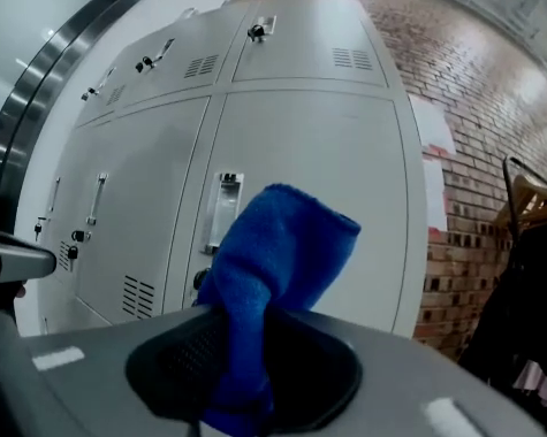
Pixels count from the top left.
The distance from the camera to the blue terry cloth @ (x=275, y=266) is 9.1 centimeters.
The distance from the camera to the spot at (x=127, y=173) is 24.0 centimeters.
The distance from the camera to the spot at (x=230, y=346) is 8.0 centimeters.
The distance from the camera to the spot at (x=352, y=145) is 20.6 centimeters.
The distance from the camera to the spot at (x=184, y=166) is 22.6 centimeters.
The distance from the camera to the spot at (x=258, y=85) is 23.9 centimeters.
